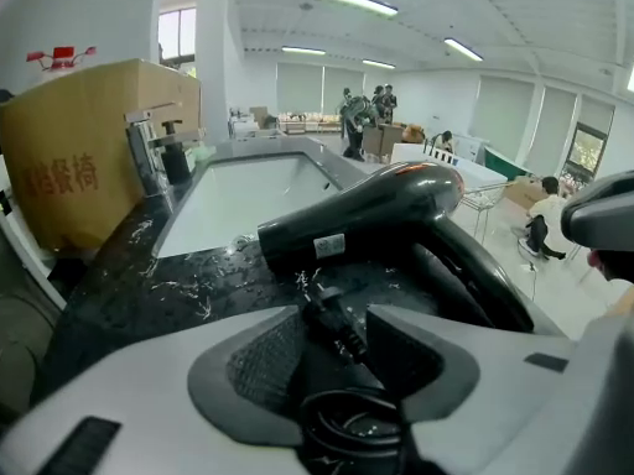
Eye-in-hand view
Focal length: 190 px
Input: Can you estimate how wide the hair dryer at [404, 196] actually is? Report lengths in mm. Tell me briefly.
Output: Width-wise, the hair dryer at [404, 196] comes in at 58 mm.
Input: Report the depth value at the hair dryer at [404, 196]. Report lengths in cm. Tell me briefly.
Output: The hair dryer at [404, 196] sits 16.4 cm from the camera.
